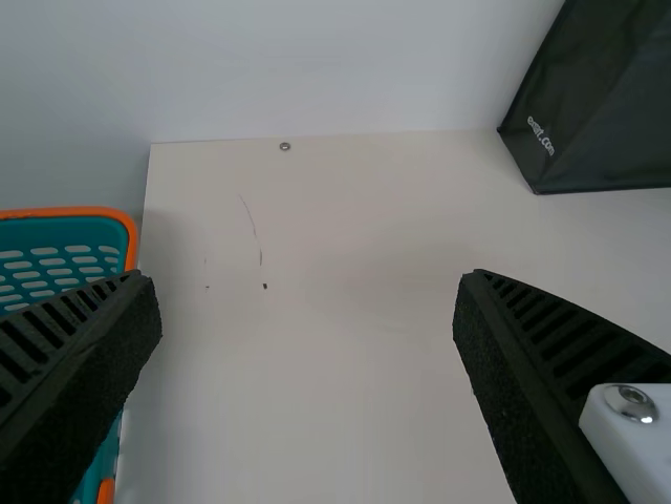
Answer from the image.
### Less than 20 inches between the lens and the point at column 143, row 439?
yes

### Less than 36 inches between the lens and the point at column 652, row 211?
yes

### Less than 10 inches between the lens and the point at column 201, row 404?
no

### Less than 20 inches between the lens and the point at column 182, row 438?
yes

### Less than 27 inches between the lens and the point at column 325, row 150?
yes

